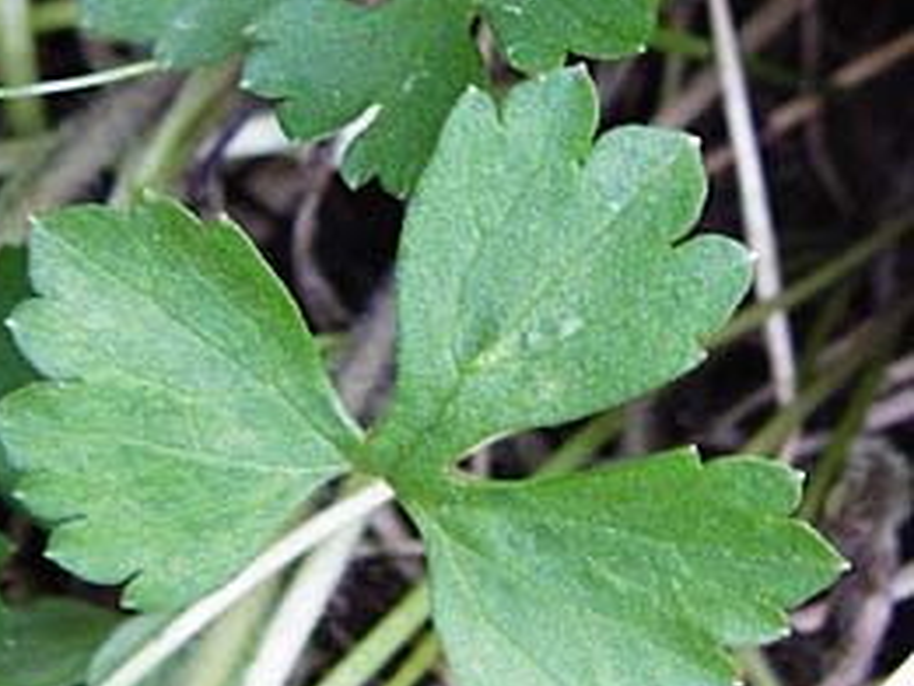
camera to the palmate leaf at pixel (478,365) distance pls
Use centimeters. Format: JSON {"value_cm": 16.2}
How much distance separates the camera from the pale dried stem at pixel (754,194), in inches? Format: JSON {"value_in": 7.6}
